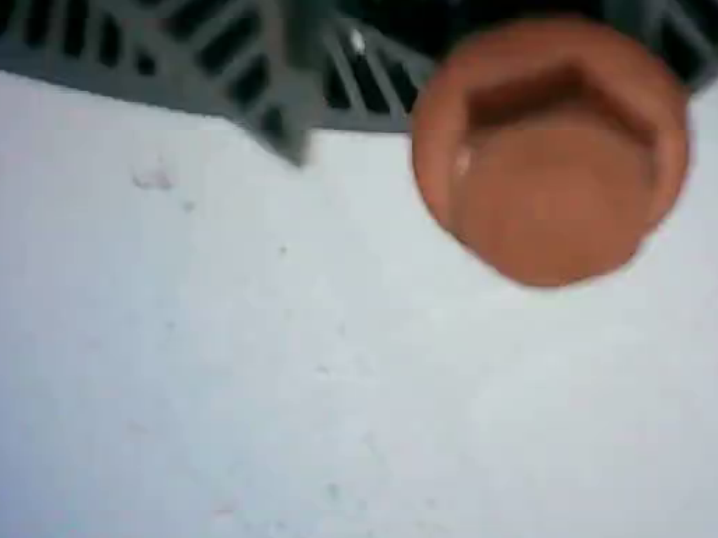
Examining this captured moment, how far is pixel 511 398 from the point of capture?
0.287m

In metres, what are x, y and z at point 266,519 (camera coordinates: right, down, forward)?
(-0.036, 0.097, 0.247)

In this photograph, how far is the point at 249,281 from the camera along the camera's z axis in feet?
0.885

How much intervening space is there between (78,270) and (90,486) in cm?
8.1

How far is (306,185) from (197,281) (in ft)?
0.214

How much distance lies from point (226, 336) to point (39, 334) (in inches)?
2.67

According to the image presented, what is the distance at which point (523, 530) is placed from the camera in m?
0.272

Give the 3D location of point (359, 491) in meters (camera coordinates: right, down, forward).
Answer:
(0.000, 0.091, 0.259)

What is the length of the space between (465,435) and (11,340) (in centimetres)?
18.5

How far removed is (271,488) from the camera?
251mm

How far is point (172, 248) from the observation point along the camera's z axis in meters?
0.264

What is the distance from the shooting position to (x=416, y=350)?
281mm

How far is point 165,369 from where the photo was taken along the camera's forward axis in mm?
252

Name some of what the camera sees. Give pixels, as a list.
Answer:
- bolt (549,154)

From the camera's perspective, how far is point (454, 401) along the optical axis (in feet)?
0.917
